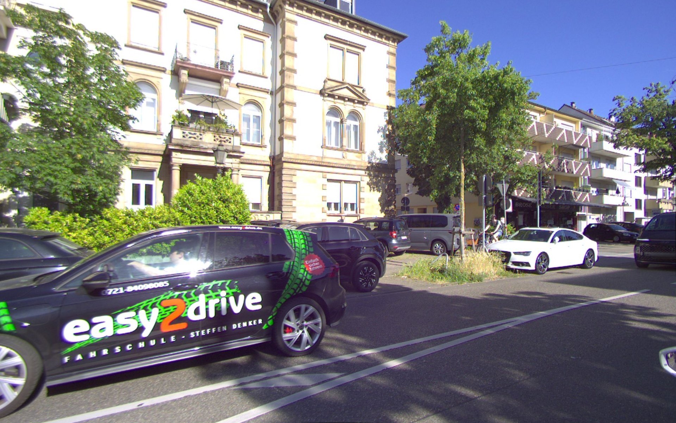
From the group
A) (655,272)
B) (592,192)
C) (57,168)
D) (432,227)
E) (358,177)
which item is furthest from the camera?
(592,192)

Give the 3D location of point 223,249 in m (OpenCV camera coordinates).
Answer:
(-1.35, 0.39, 3.98)

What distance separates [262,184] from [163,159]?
5.02m

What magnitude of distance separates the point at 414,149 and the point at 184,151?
1068 cm

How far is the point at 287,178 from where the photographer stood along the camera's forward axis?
18.4m

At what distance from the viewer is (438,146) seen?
11487mm

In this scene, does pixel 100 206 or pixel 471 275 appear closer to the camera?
pixel 471 275

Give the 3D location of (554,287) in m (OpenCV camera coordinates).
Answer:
(4.88, 1.61, 7.91)

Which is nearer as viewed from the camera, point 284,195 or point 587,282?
point 587,282

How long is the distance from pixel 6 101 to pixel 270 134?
10.7 metres

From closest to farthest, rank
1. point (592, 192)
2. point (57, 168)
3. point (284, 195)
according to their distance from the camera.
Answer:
point (57, 168)
point (284, 195)
point (592, 192)

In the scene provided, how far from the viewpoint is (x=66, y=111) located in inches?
422

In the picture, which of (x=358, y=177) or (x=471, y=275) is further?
(x=358, y=177)

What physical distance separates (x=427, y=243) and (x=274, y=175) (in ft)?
29.5

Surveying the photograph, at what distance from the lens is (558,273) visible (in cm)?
1021

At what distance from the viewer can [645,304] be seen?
6.17 metres

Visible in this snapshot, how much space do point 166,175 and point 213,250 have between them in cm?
1489

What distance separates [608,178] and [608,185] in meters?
0.85

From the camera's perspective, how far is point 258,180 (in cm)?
1935

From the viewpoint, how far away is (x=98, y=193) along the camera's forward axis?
32.2ft

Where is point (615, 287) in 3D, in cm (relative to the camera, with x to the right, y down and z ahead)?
(618, 158, 780)

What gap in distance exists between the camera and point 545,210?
38.0 m

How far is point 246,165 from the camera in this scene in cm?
1886
